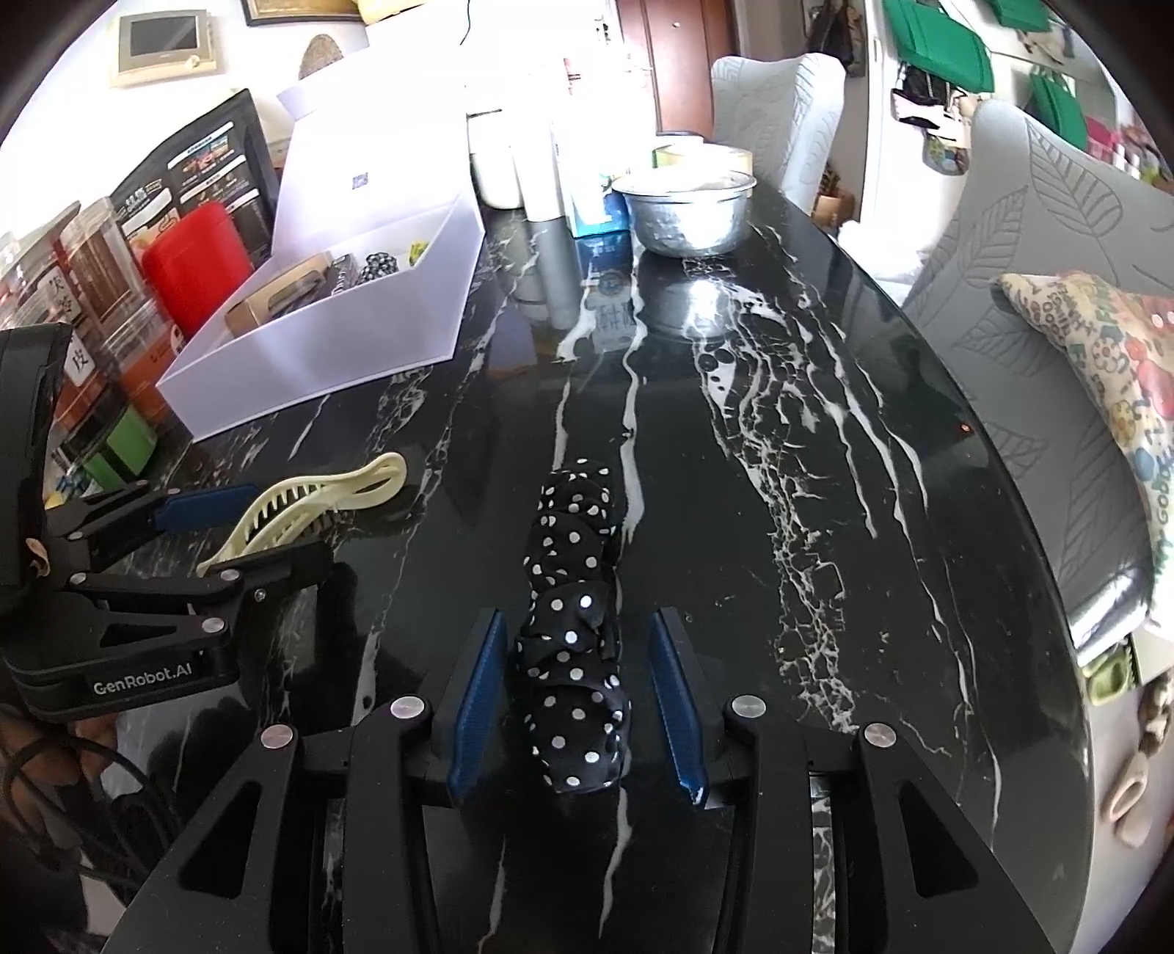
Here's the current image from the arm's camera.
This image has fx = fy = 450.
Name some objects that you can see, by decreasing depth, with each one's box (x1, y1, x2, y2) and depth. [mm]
white bottle: [467, 110, 523, 209]; 371 mm
white box: [158, 49, 484, 440]; 322 mm
white bottle: [504, 58, 563, 222]; 309 mm
metal bowl: [613, 172, 756, 258]; 237 mm

